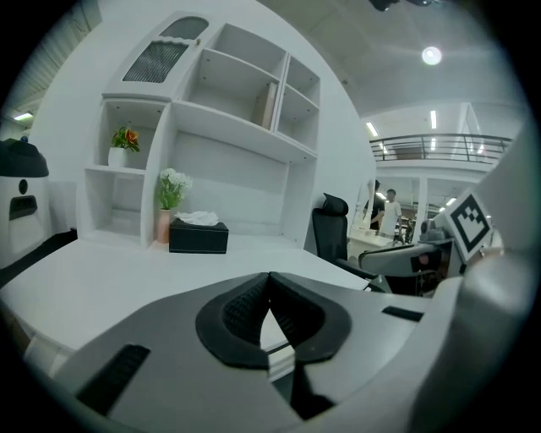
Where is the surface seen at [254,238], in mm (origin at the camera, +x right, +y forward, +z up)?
(-83, 723, -144)

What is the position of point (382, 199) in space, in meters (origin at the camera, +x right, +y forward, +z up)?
(2.225, 2.013, 0.277)

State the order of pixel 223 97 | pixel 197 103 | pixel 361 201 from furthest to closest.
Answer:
pixel 361 201 → pixel 223 97 → pixel 197 103

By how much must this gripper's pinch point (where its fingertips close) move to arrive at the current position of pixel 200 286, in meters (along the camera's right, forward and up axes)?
(-0.168, 0.143, -0.118)

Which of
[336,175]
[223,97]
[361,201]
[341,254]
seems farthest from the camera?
[361,201]

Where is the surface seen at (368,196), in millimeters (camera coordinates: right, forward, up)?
(1624, 1779, 273)

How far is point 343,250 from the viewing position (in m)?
1.062

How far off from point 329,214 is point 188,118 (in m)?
1.109

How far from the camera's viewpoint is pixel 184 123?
0.418 meters

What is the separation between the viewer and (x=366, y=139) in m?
1.598

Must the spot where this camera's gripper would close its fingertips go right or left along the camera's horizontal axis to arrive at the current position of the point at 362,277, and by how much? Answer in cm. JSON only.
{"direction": "right", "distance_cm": 43.6}

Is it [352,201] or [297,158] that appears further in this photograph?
[352,201]

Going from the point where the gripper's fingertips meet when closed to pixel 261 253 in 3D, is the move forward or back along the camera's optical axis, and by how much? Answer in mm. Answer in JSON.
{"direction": "forward", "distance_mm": 412}

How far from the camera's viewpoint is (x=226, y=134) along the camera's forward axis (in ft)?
1.723

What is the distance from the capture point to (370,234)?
5.539 feet

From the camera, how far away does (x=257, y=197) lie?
2.503ft

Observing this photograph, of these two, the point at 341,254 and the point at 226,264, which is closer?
the point at 226,264

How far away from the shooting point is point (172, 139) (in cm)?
42.1

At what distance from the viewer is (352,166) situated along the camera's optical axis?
52.81 inches

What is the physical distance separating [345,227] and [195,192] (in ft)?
4.175

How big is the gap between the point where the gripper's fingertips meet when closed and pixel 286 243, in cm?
63.3

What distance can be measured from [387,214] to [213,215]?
9.185 feet

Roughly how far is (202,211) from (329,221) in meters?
0.935

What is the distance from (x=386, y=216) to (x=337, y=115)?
200.8 centimetres

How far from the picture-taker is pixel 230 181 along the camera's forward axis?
668mm

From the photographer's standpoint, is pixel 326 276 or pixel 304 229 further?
pixel 304 229

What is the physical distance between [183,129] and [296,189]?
0.689 meters
